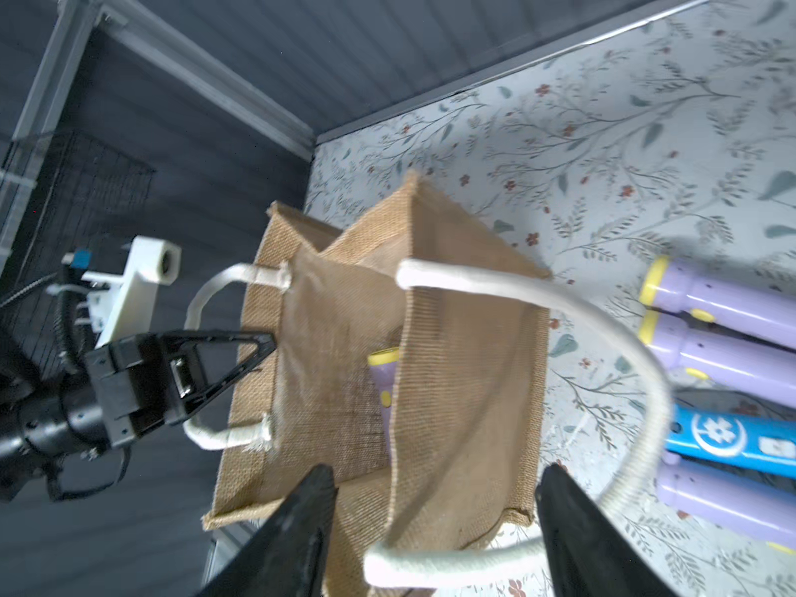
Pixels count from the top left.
Q1. Relative to the gripper, is the lilac flashlight seen at 781,376 on the left? Answer yes or no.
A1. no

Q2. What's the lateral misalignment of the bag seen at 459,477 relative to the jaws (centimetres)?
A2. right: 1.1

Q3. Please estimate how far the lilac flashlight seen at 781,376 lies ahead of the gripper tips along its pointing axis. [centimetres] Number only.
A3. 13.1

